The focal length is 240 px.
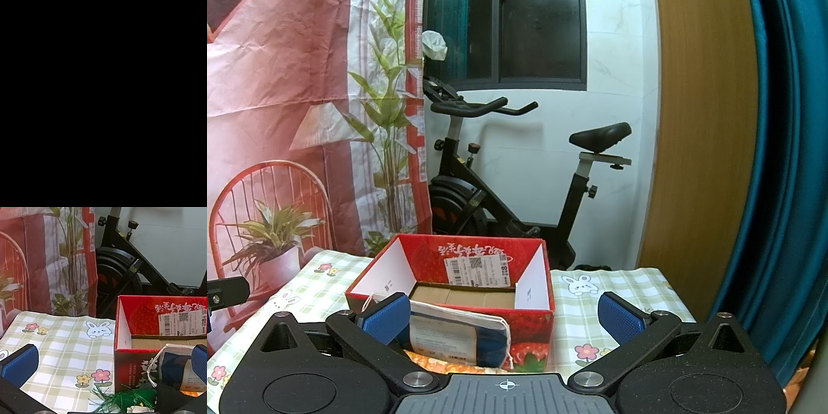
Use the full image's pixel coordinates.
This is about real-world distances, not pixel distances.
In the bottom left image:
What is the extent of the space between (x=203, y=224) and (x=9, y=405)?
1.455 meters

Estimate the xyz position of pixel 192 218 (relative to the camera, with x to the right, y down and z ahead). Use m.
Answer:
(0.534, -0.545, 1.278)

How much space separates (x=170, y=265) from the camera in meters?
1.442

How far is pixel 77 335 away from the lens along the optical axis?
0.654 m

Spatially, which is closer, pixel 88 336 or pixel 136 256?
pixel 88 336

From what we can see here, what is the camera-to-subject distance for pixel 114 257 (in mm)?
1257

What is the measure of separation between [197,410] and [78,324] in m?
0.657

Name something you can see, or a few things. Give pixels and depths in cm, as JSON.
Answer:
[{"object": "red open cardboard box", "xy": [185, 326], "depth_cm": 59.9}, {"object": "black exercise bike", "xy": [143, 265], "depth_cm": 124.5}, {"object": "checked tablecloth", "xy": [61, 346], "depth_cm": 61.1}]

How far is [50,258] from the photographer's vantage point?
0.876 meters

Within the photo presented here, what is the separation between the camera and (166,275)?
4.841ft

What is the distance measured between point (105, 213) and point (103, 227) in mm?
98

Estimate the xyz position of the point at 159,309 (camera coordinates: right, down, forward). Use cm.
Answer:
(14.1, -0.3, 58.6)

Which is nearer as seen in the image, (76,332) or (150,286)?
(76,332)

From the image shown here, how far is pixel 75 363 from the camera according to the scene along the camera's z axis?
0.551 meters

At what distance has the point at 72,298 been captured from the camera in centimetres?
108.3

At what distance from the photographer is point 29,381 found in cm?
49.1

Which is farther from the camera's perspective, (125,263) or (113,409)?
(125,263)

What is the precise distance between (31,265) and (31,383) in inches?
17.34
